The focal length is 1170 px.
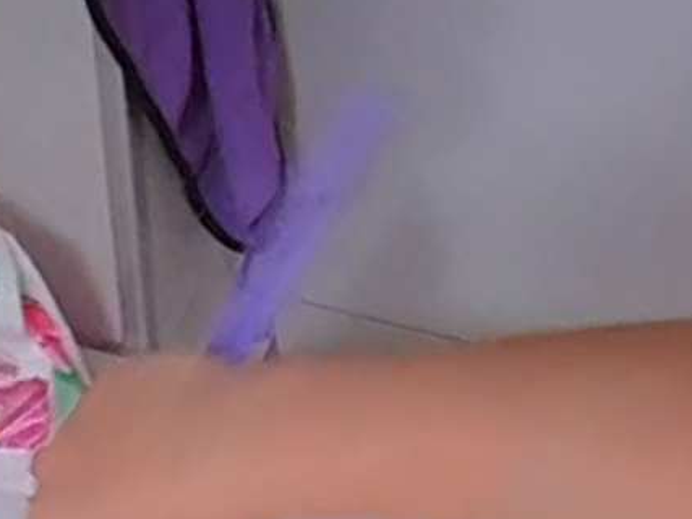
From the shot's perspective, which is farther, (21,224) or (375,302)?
(375,302)

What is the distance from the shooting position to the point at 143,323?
812 mm

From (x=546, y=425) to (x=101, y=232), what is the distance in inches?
19.92

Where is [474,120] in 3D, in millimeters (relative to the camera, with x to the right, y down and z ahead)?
(102, -111, 944)

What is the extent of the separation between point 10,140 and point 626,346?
52.9 cm

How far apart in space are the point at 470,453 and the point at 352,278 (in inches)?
27.36

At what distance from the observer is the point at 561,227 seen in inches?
39.90

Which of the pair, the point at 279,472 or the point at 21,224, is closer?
the point at 279,472

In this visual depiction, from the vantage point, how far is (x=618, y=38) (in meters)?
0.869

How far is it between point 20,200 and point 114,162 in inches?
3.47

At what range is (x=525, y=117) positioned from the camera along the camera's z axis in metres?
0.940

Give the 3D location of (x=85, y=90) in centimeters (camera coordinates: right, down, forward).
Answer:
(-16.3, -10.6, 73.0)

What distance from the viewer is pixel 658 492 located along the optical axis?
0.317 meters

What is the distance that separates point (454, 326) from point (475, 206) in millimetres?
118

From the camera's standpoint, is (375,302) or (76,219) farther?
(375,302)

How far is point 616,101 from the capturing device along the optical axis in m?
0.920

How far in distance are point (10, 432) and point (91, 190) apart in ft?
0.542

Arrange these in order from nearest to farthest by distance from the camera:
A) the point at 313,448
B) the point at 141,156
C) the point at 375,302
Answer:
the point at 313,448 → the point at 141,156 → the point at 375,302

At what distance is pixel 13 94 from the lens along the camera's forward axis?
2.423 feet

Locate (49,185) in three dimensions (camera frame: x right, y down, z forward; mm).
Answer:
(-197, -49, 772)

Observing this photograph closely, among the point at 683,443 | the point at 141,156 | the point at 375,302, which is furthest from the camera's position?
the point at 375,302

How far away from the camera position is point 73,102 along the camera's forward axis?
737 millimetres

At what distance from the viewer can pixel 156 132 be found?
0.734 metres
